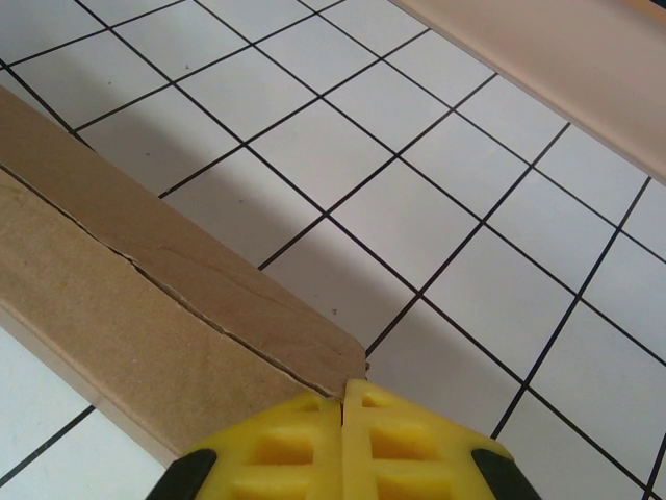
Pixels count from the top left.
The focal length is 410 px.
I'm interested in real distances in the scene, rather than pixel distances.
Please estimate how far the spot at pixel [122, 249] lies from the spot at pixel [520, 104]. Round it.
Approx. 0.46 m

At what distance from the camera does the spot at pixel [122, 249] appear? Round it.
Approx. 0.13 m

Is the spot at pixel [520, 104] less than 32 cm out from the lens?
No

